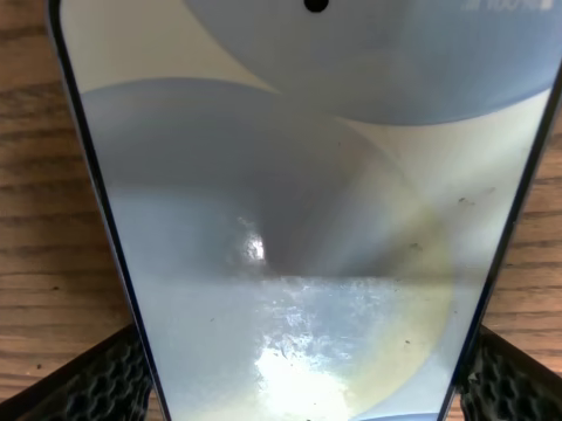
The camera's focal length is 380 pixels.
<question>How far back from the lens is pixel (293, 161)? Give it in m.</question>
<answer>0.066 m.</answer>
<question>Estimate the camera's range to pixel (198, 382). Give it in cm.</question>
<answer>9.3 cm.</answer>
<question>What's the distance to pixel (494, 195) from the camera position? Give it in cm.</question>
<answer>6.7 cm.</answer>
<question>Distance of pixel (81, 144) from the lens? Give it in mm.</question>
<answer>74 mm.</answer>
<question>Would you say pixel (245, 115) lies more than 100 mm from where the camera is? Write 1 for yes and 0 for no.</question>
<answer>0</answer>
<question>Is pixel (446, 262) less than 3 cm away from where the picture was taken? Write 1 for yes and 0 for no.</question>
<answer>0</answer>
